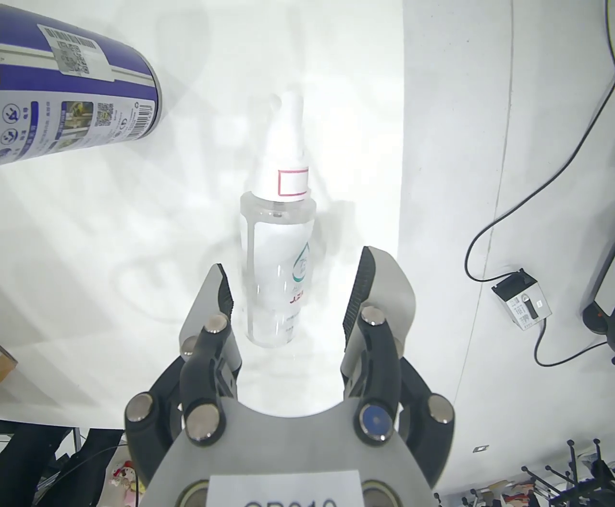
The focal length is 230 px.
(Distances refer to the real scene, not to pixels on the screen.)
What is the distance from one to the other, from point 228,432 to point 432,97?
75.3cm

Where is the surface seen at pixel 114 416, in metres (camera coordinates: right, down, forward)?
(-0.244, 0.217, 0.300)

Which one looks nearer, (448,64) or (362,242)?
(362,242)

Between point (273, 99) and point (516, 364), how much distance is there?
5.064 feet

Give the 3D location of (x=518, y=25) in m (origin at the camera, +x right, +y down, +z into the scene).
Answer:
(0.530, -0.547, 0.466)

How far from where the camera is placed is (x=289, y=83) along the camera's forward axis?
110mm

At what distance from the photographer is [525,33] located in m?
0.472

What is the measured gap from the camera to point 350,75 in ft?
0.352

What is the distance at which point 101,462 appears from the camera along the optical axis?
73.2 cm

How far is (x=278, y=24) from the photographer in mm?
98

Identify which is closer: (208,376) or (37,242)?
(208,376)

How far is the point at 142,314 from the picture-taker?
0.643 ft

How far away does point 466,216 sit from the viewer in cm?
69.7

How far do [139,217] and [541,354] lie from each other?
161.7cm

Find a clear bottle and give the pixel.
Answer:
[277, 230]

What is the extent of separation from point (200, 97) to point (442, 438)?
6.49 inches

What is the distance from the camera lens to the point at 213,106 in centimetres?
11.6

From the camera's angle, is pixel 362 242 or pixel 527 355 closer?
pixel 362 242
